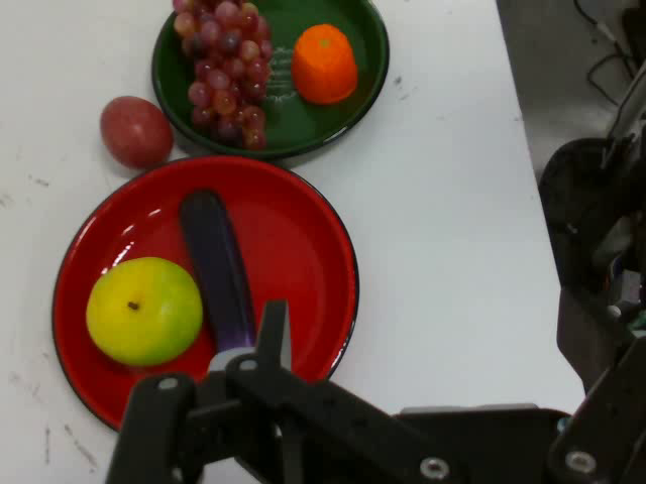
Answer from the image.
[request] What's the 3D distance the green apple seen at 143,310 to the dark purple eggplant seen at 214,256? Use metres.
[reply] 0.069
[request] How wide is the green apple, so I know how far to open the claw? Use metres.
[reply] 0.081
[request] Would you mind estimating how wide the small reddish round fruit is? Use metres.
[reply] 0.054
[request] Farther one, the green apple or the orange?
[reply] orange
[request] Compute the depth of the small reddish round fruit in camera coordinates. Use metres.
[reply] 0.509
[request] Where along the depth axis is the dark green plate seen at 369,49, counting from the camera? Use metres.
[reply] 0.565
